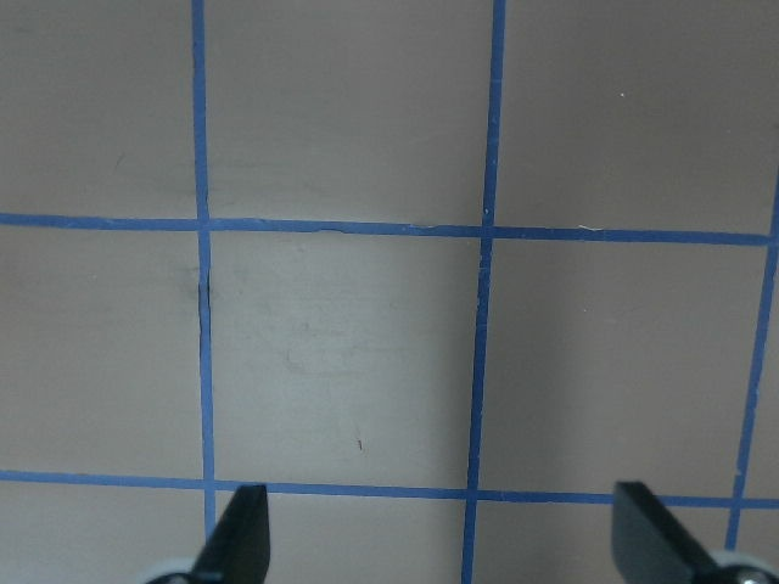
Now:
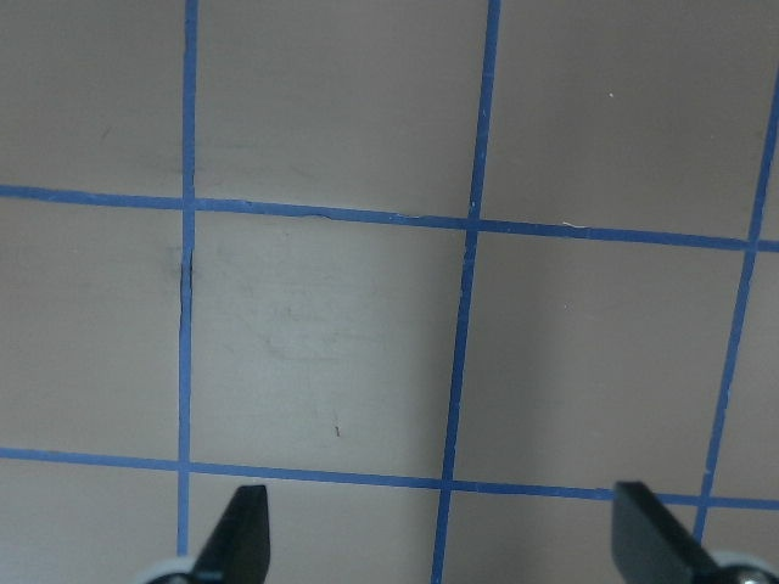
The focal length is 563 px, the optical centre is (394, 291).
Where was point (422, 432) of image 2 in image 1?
[446, 442]
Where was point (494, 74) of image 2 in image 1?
[502, 80]
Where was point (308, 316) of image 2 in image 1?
[326, 331]
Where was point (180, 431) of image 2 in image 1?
[204, 450]
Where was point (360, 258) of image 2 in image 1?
[376, 271]
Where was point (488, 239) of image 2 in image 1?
[503, 245]
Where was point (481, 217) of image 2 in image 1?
[495, 224]
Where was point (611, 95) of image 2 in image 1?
[622, 95]
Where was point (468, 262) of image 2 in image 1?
[484, 269]
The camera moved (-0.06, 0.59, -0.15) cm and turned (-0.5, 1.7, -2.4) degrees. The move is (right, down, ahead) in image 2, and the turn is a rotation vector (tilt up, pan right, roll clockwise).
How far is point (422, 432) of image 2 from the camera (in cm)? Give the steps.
Match in image 1: (446, 442)
Lens distortion: small
Corrected for the turn = (446, 442) rotated by (0.5, -1.7, 2.4) degrees = (423, 438)
Shift in y = 438 − 432 = 6 px, too small to triangulate
Depth ≈ 51.1 cm
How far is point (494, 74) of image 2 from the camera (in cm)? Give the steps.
Match in image 1: (502, 80)
Lens distortion: small
Corrected for the turn = (502, 80) rotated by (0.5, -1.7, 2.4) degrees = (494, 80)
Shift in y = 80 − 74 = 6 px, too small to triangulate
Depth ≈ 46.0 cm
